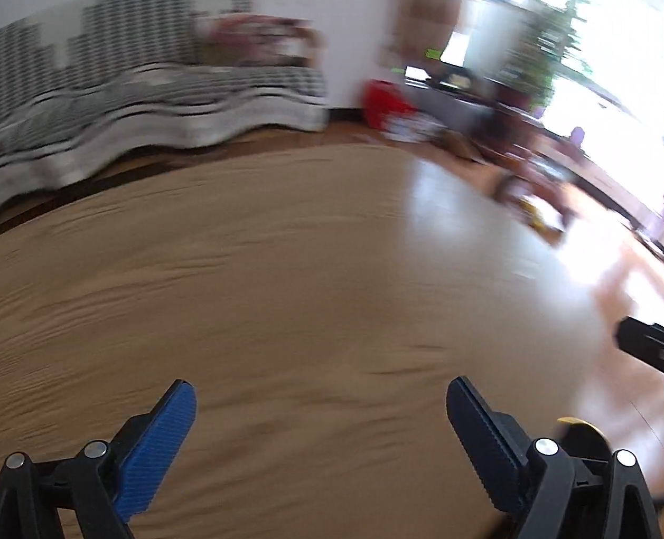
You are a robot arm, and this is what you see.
Is the spot at pixel (242, 190) more than 180 millimetres from where the picture was taken? Write 1 for yes and 0 for no. 1
Distance of the spot at pixel (401, 227) relative to the spot at pixel (242, 190)? Roughly is fine. Spell it out. two hundred six millimetres
Could you figure out which of the spot at pixel (553, 93) and the spot at pixel (401, 227) is farther away? the spot at pixel (553, 93)
Tell me how far it is between the spot at pixel (294, 30) and the spot at pixel (162, 261). Roughly is fine. Spell it out. one thousand one hundred twenty-three millimetres
I'm wondering how far the spot at pixel (553, 93) is from the spot at pixel (147, 448). Roughly is fine. Spell it out. two thousand seven hundred twelve millimetres
Which is nearest the camera out of the spot at pixel (147, 448) and the spot at pixel (297, 144)? the spot at pixel (147, 448)
Say which is more distant from the camera: the spot at pixel (294, 30) or the spot at pixel (162, 261). the spot at pixel (294, 30)
